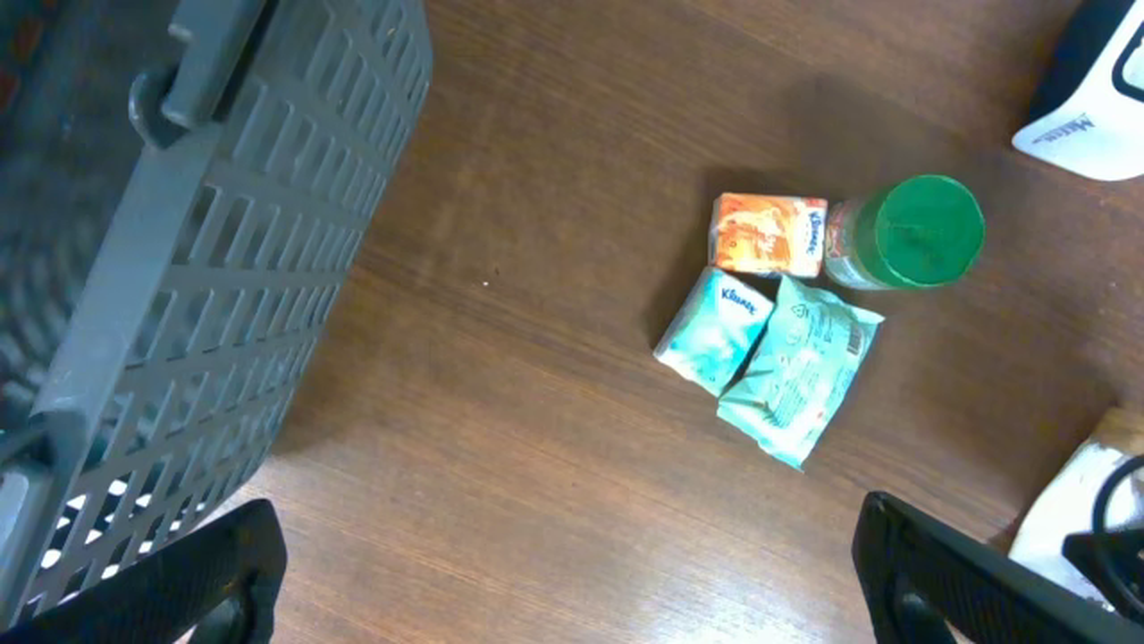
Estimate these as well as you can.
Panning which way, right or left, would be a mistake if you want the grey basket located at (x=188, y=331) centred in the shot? Right.
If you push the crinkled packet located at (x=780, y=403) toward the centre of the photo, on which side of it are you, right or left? Right.
